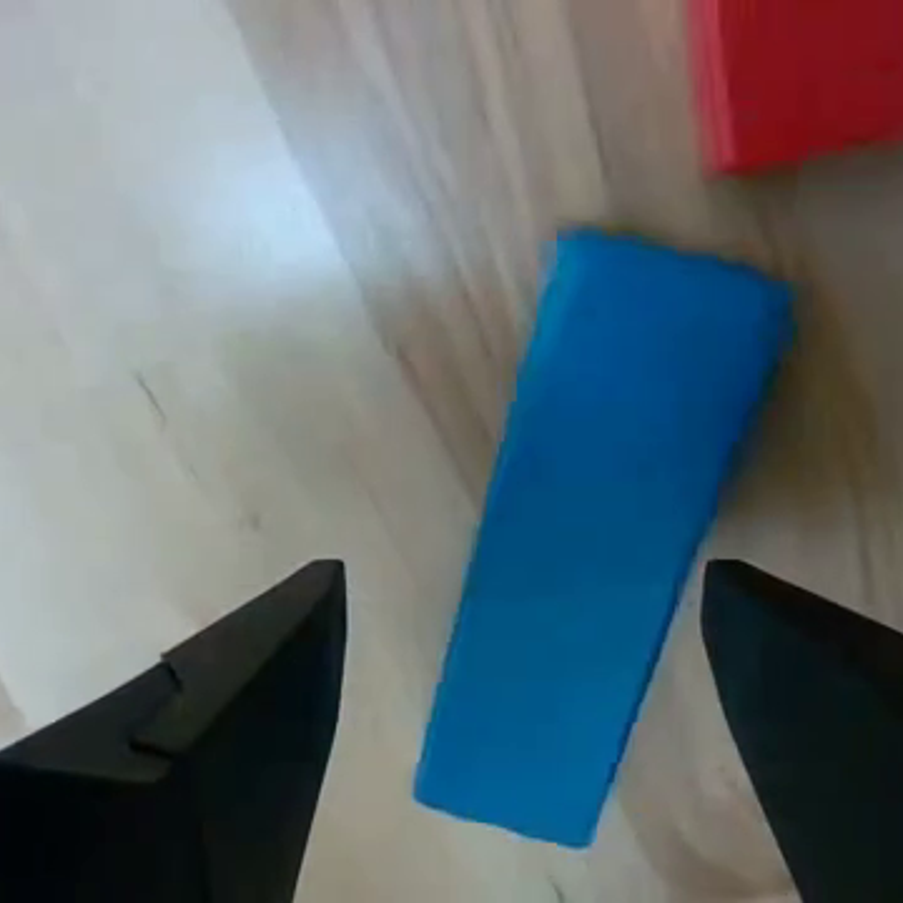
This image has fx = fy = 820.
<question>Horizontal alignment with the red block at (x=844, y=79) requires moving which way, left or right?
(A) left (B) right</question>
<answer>(B) right</answer>
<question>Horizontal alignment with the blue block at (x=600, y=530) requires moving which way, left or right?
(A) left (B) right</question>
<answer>(B) right</answer>
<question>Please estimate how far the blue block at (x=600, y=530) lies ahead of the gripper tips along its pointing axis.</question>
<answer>0.5 cm</answer>
